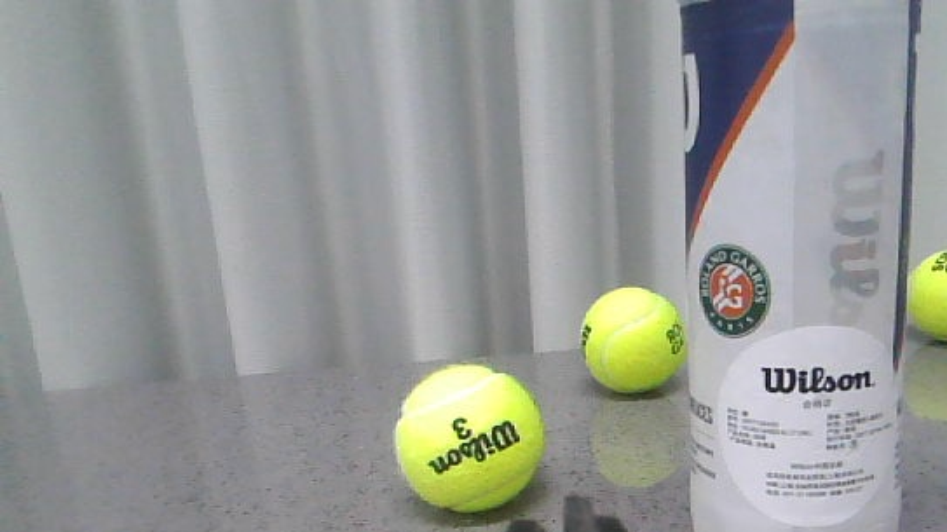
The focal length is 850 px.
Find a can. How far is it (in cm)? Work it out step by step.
Position in the image: (797, 297)
Endpoints: (688, 303), (904, 303)
Apparent size = 904 - 688 = 216 px
Physical size ~ 6.9 cm
Depth = focal length * physical size / apparent size = 850 * 6.9 / 216 = 27.2 cm
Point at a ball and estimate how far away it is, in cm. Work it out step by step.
Position in the image: (468, 438)
Endpoints: (395, 438), (545, 438)
Apparent size = 545 - 395 = 150 px
Physical size ~ 6.7 cm
Depth = focal length * physical size / apparent size = 850 * 6.7 / 150 = 38.0 cm
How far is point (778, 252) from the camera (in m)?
0.27
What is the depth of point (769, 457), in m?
0.28
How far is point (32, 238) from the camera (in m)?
0.61
